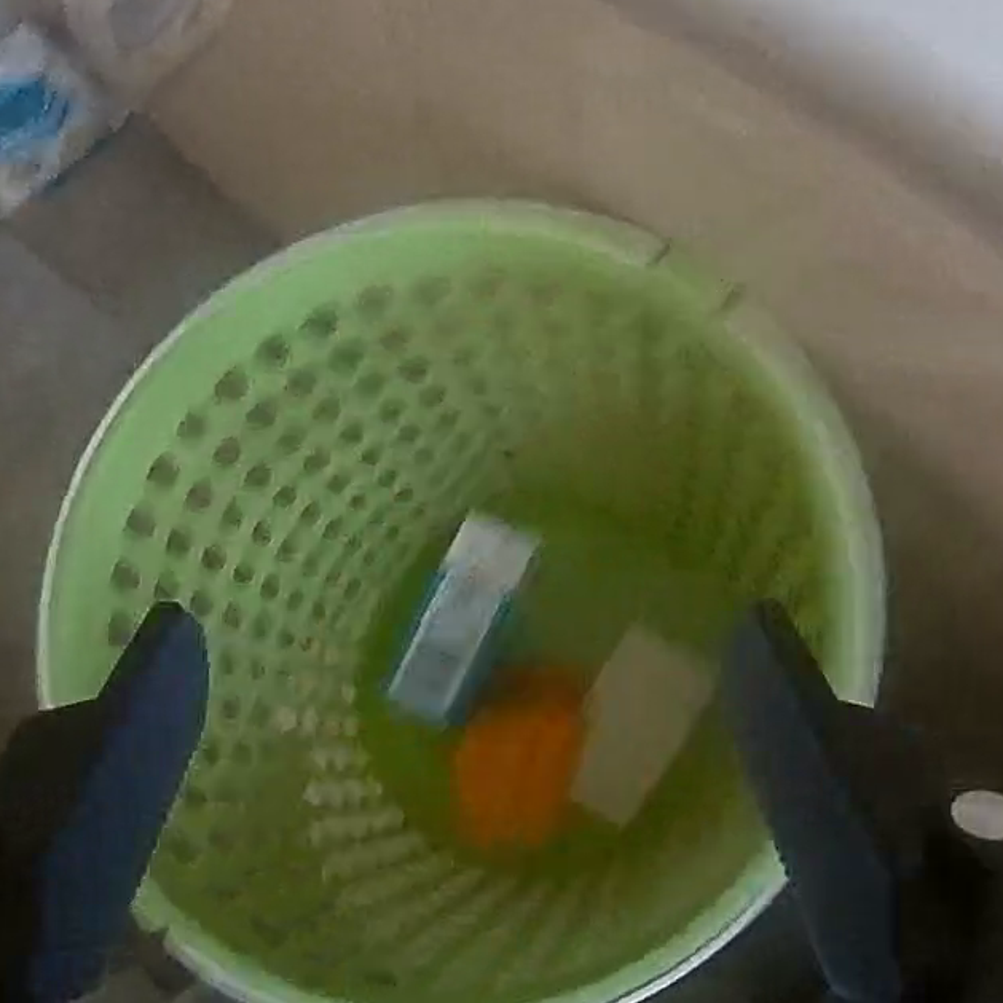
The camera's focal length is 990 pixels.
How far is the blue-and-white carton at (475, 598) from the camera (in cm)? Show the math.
Actual size ≈ 10.8 cm
Opposite edges: (418, 719), (511, 525)
Size in pixels = sqrt((511 - 418)^2 + (719 - 525)^2) = 215 px
Distance = focal length * actual size / size in pixels = 990 * 10.8 / 215 = 49.7 cm
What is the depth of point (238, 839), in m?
0.326
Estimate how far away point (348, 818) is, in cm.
42.6
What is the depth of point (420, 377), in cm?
40.9
